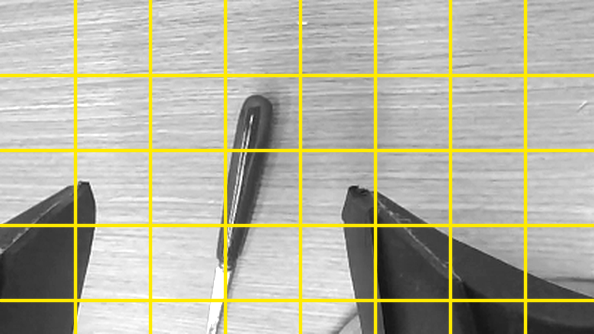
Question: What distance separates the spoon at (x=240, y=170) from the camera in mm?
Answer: 271

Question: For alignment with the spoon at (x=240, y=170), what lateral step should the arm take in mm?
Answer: right 7

